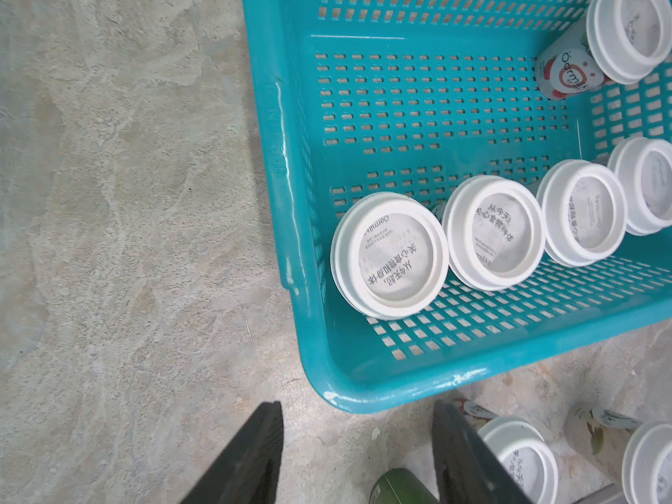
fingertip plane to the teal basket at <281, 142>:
8 cm
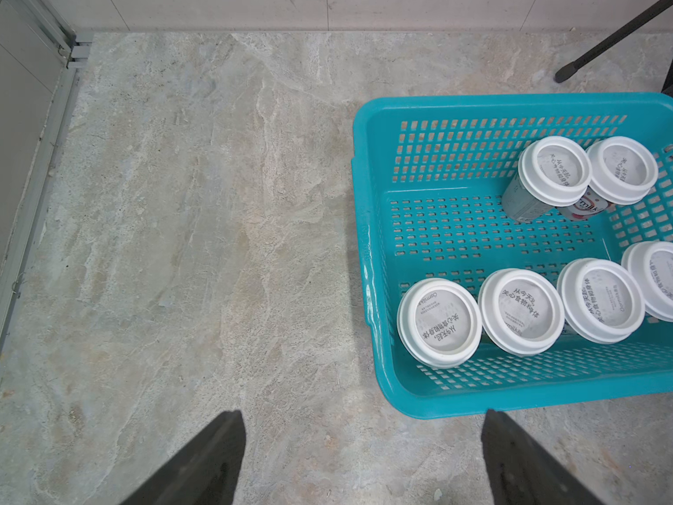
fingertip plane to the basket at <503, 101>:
26 cm
